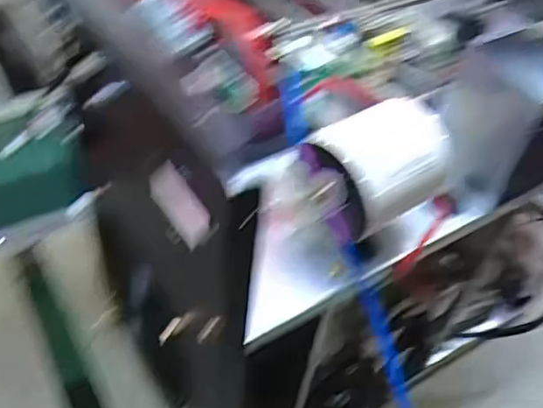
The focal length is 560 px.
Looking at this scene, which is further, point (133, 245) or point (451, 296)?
point (451, 296)

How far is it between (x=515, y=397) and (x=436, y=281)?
23.9 centimetres

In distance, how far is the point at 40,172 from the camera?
816 mm

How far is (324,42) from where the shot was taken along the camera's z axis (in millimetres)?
564

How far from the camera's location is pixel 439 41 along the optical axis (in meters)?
0.594

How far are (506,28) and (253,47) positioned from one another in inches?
8.10

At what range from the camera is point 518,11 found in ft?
1.461

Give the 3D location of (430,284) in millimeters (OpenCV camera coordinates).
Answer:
(157, 80, 579)

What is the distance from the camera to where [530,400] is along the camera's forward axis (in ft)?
2.309

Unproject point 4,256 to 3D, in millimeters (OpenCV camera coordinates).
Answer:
(-389, 77, 769)

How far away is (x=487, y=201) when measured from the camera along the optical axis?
0.453 metres

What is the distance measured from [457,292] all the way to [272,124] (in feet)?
0.857

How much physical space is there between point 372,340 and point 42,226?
1.626ft

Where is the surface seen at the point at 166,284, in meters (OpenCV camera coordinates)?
(-0.102, 0.079, 0.532)

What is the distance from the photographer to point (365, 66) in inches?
21.16

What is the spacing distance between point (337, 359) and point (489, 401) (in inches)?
9.22

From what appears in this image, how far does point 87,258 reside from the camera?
28.60 inches

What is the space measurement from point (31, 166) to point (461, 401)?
0.674m

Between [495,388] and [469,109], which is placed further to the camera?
[495,388]

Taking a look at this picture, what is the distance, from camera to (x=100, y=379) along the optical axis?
68.5cm

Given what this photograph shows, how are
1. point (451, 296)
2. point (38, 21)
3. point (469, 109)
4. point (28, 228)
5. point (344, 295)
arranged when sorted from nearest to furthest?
point (344, 295)
point (469, 109)
point (451, 296)
point (38, 21)
point (28, 228)

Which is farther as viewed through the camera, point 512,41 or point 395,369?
point 395,369

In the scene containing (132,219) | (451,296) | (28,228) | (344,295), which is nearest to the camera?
(344,295)
